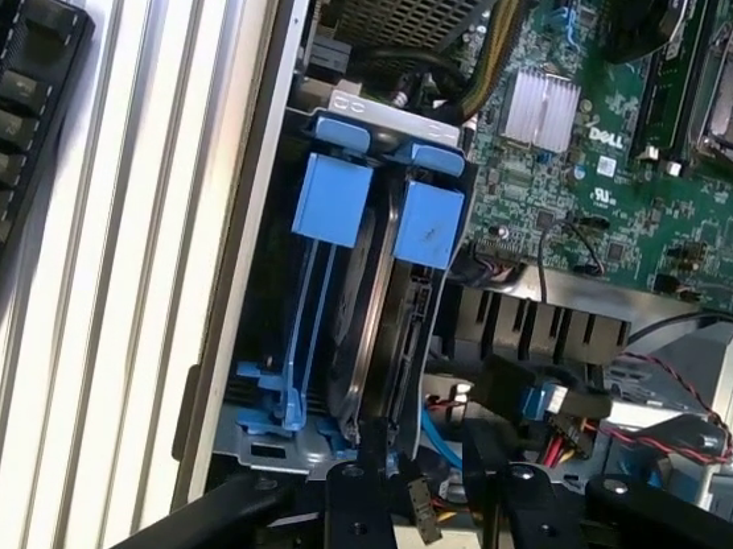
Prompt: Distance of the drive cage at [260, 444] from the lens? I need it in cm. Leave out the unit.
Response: 19

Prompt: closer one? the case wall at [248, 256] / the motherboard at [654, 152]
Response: case wall

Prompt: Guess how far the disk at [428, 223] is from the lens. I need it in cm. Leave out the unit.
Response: 17

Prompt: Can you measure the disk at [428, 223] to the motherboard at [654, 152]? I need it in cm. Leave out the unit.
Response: 23

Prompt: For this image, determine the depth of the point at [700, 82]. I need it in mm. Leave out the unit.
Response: 345

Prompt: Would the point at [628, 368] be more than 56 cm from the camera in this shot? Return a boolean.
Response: false

